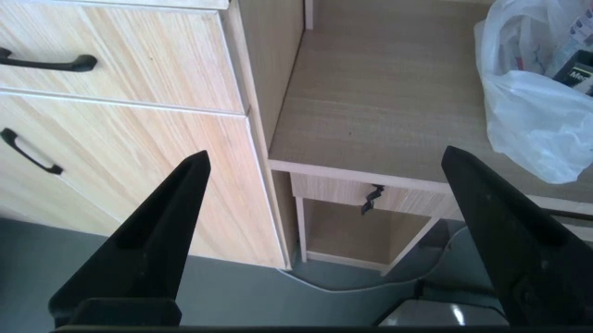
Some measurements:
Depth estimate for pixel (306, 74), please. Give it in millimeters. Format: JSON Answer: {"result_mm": 542}
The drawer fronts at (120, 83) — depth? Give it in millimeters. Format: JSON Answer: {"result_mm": 344}
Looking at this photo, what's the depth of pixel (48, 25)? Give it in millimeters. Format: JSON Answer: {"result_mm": 291}
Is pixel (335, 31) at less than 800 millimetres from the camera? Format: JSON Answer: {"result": true}
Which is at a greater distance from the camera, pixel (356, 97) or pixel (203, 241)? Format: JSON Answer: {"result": "pixel (203, 241)"}
